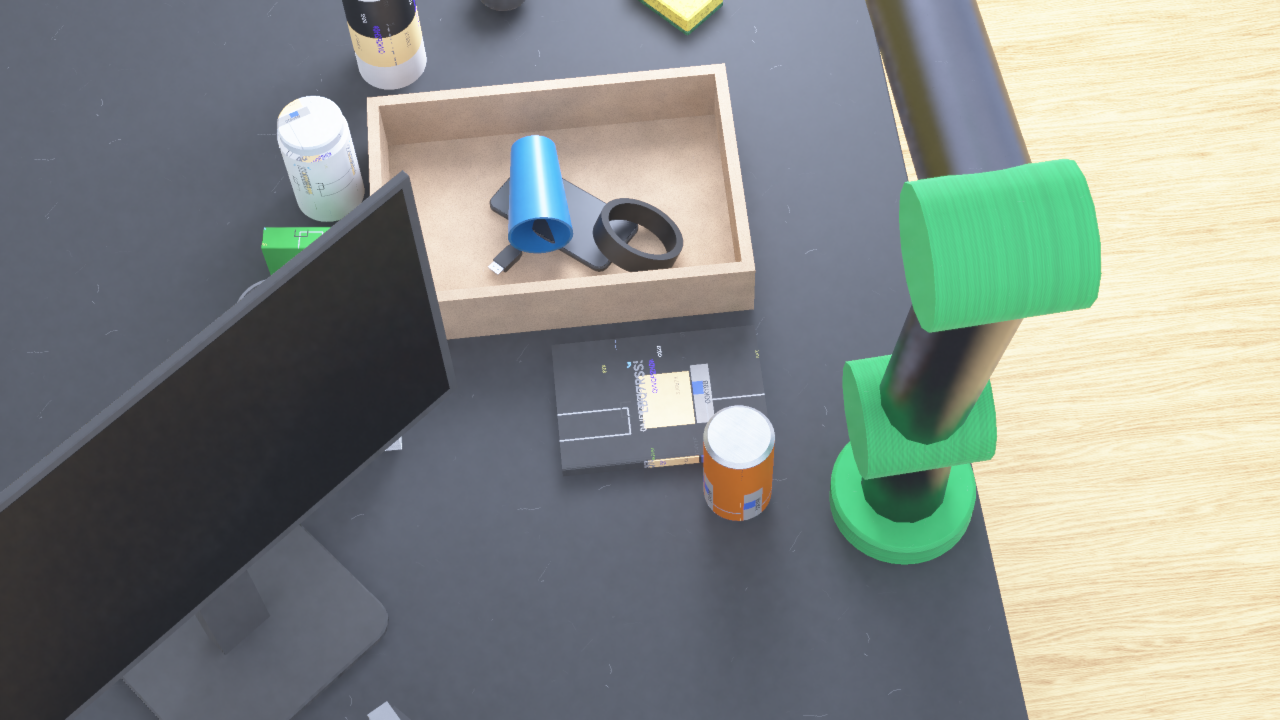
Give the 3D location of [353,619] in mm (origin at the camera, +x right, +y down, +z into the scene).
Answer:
(-271, 245, 1878)

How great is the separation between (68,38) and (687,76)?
71.3 cm

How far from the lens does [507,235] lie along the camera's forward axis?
6.869ft

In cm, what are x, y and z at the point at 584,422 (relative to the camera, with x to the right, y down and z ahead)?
(-5.5, 6.2, 196.9)

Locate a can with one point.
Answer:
[738, 462]

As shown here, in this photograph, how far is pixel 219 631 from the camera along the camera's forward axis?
1824 mm

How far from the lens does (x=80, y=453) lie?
145.3 centimetres

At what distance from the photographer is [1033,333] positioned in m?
2.771

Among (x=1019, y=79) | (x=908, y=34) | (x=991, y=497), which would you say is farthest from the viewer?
(x=1019, y=79)

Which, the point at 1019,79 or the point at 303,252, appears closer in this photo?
the point at 303,252

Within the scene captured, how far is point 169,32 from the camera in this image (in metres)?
2.245

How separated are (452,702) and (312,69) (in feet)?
2.504

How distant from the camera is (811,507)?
1932mm

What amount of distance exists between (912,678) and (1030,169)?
2.110 feet

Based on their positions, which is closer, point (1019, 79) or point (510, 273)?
point (510, 273)

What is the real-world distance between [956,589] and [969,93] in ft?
2.050

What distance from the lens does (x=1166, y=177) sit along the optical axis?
2892mm

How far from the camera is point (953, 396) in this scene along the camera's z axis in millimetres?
1589
